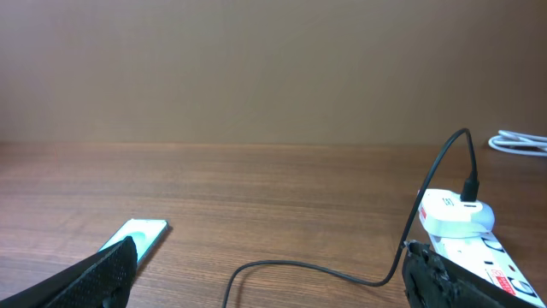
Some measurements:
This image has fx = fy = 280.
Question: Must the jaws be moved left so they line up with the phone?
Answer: yes

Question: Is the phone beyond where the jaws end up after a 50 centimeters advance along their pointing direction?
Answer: no

